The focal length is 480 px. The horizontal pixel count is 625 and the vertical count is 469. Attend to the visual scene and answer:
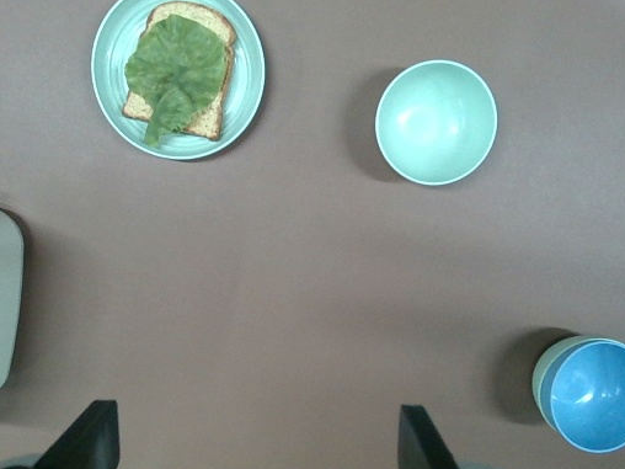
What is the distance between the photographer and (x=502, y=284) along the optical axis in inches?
24.47

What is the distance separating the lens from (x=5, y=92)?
1.833 feet

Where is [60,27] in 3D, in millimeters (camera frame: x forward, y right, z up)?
(553, -297, 244)

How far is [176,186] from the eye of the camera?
58.5 centimetres

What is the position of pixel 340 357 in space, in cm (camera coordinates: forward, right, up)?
(62.3, 3.6, -16.2)

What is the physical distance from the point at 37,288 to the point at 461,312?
549 mm

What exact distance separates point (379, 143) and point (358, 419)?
363 millimetres

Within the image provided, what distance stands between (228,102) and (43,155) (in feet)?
0.780

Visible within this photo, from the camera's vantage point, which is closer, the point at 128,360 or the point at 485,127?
the point at 485,127

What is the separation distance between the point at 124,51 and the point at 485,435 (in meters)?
0.672

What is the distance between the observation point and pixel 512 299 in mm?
625

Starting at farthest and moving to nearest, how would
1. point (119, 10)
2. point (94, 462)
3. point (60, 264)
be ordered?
point (60, 264), point (119, 10), point (94, 462)

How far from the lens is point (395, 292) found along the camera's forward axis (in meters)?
0.616

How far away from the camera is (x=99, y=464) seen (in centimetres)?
13.1

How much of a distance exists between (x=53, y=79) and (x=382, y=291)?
479mm

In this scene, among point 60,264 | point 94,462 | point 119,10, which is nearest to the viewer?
point 94,462

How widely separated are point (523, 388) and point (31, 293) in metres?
0.660

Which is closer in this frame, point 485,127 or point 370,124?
point 485,127

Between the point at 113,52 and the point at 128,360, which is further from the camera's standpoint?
the point at 128,360

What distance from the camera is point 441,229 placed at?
60.8cm

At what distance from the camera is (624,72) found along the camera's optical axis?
23.37 inches

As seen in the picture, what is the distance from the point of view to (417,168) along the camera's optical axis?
57.0 cm

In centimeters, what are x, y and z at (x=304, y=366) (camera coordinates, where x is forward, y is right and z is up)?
(62.2, -1.1, -17.3)
